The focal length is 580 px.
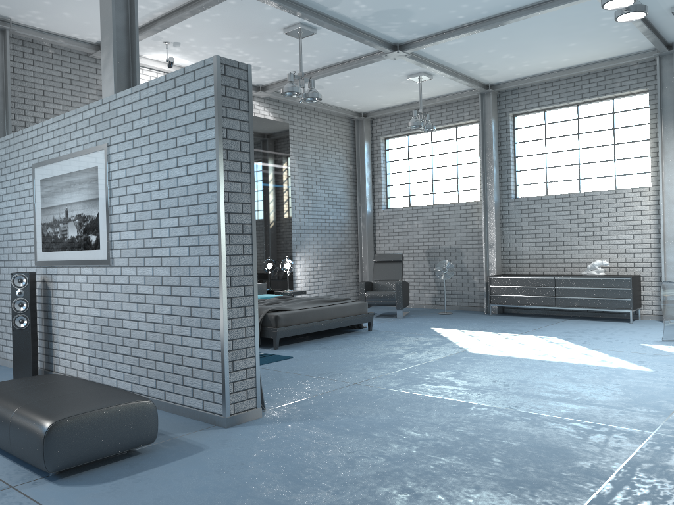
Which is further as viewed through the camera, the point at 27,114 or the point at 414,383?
the point at 27,114

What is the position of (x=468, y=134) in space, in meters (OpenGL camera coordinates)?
(2.48, 2.22, -10.95)

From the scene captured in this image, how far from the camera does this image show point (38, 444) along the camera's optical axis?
3.01 metres

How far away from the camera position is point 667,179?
8450 millimetres

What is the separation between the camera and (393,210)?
38.9ft

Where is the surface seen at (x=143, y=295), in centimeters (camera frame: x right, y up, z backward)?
(-151, -34, -455)

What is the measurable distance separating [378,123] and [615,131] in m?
4.59

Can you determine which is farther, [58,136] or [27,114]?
[27,114]

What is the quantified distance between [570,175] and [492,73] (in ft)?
7.02

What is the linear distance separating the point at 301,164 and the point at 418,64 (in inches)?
127

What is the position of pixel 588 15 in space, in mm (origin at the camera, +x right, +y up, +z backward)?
(3103, 2933, -7214)

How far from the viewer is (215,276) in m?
3.96

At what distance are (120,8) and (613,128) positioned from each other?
758 centimetres

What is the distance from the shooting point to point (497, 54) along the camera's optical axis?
28.2ft

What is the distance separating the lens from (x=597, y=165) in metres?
9.47

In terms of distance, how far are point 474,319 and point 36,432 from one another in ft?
24.3

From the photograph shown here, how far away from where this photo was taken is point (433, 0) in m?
6.67

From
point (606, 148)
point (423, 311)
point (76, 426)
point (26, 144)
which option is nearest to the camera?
point (76, 426)

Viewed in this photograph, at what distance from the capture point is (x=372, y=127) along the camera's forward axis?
12169 mm

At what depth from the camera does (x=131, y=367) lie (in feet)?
15.4

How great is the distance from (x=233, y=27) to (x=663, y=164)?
6335mm

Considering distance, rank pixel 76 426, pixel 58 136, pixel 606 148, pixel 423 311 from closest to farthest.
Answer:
pixel 76 426 < pixel 58 136 < pixel 606 148 < pixel 423 311

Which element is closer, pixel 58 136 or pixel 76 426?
pixel 76 426
